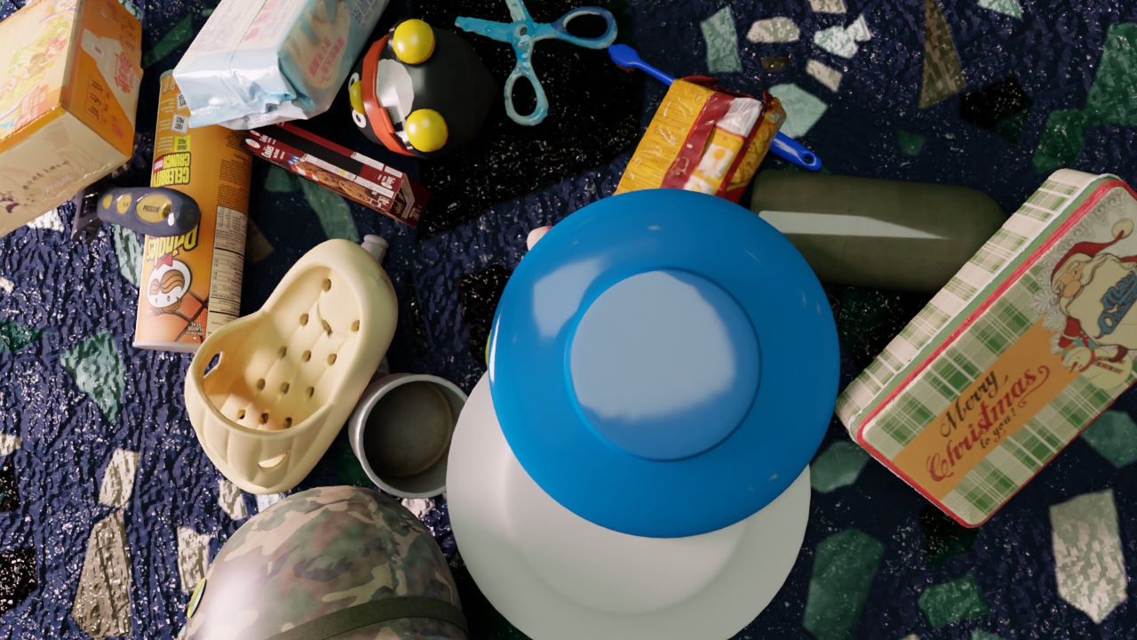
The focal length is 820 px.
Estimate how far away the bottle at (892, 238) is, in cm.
53.6
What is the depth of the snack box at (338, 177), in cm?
64.4
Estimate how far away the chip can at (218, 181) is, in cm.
65.2
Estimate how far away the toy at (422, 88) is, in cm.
61.6
